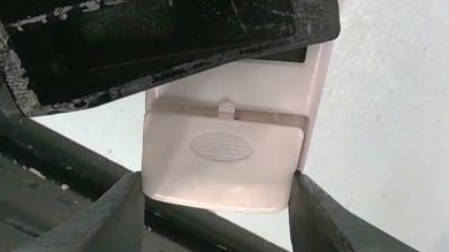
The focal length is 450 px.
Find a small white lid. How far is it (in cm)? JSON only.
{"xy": [218, 163], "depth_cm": 14.2}
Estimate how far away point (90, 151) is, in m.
0.365
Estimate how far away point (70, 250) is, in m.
0.084
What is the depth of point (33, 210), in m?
0.383
